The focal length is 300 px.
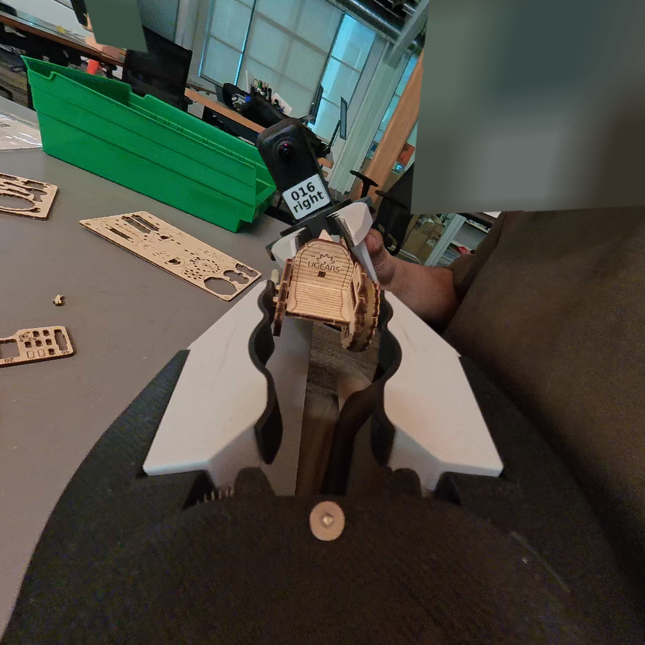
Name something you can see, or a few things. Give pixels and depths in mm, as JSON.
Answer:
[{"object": "grey table", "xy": [104, 331], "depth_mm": 220}]

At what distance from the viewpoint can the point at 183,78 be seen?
2630 millimetres

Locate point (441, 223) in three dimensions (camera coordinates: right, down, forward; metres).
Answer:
(1.702, -1.410, 4.119)

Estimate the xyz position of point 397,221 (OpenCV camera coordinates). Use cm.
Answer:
(50.4, -67.0, 194.1)

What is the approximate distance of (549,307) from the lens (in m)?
0.192

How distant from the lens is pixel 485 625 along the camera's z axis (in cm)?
4.0

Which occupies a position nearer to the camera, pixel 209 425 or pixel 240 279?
pixel 209 425

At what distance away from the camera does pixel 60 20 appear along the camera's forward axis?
13.751 ft

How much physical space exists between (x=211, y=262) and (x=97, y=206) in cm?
14.8

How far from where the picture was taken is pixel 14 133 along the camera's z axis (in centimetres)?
42.0

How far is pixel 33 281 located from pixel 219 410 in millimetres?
250

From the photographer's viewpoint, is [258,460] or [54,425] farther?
[54,425]

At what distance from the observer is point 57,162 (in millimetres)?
404

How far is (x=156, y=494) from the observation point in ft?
0.194

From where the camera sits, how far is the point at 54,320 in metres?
0.211

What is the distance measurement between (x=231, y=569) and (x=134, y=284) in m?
0.285

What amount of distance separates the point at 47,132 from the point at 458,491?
58.0 cm

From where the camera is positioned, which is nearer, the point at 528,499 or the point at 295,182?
the point at 528,499
